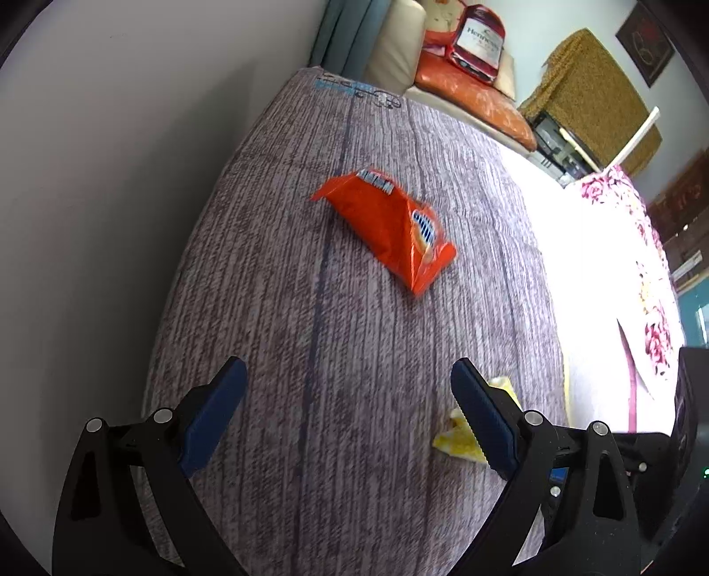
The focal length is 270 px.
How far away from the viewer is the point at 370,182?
15.4cm

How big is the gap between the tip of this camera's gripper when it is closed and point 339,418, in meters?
0.035

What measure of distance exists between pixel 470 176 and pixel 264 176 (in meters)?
0.233

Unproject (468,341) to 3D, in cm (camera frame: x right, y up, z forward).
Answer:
(8.6, -3.7, 17.8)

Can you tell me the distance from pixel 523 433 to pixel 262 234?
17.0cm

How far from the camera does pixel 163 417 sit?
6.5cm

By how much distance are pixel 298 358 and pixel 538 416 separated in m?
0.117

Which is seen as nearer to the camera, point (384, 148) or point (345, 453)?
point (345, 453)

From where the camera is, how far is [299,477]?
0.114m

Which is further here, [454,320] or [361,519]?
[454,320]

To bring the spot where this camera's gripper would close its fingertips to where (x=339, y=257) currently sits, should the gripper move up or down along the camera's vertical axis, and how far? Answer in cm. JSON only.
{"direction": "up", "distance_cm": 5.5}

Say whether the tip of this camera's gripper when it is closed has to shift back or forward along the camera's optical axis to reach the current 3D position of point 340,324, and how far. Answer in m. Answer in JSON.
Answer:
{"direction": "forward", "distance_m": 0.026}

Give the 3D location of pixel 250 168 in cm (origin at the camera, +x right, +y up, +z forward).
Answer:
(-7.4, 9.2, 18.5)

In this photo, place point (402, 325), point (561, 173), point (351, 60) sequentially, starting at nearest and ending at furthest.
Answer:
point (402, 325) < point (351, 60) < point (561, 173)

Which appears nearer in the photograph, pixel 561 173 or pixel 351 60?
pixel 351 60

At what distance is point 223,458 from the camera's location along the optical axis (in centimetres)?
10.7

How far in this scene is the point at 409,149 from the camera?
25.8 centimetres

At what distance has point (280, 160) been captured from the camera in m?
0.196

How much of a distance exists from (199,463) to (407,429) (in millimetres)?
117

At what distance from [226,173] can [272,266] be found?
90 mm

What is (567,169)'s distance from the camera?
1149mm

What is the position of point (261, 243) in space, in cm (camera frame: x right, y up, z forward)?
(-5.3, 2.9, 16.3)

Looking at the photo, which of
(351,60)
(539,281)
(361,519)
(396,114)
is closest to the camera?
(361,519)

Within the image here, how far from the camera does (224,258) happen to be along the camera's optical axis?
0.151m

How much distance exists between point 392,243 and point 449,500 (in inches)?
6.75

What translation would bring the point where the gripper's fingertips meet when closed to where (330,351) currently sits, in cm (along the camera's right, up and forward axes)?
(-0.9, 0.0, 1.8)

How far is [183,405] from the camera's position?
0.072 meters
